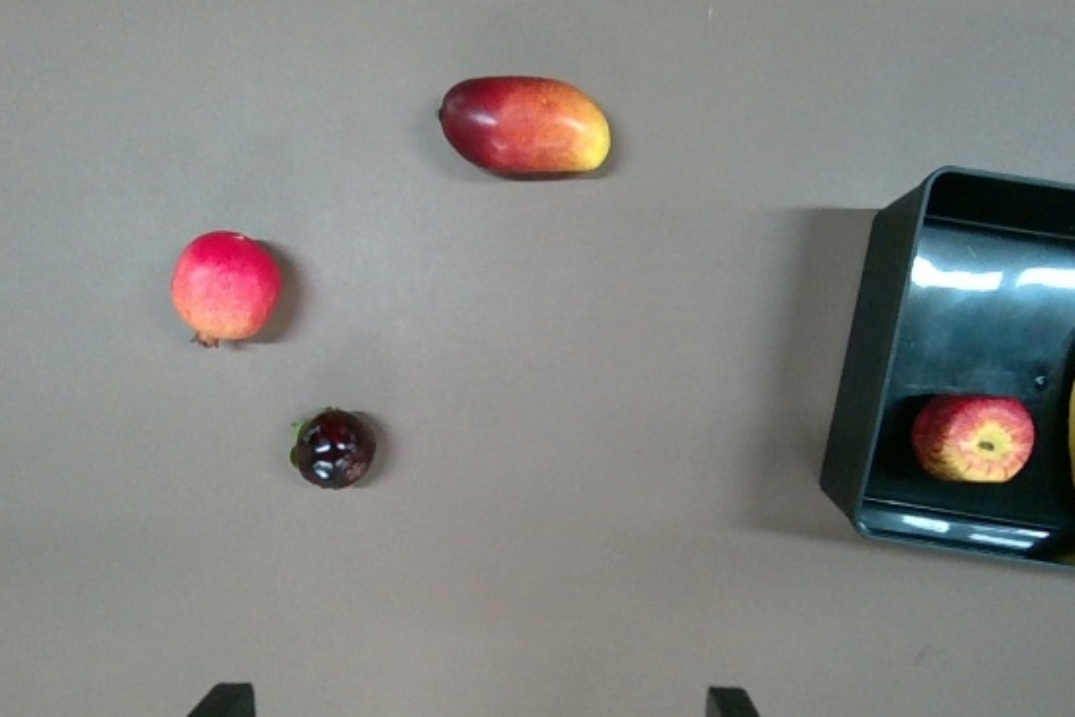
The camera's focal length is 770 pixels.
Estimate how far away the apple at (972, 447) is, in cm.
54.1
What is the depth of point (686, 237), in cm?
58.1
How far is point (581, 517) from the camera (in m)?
0.62
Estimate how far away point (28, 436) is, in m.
0.63
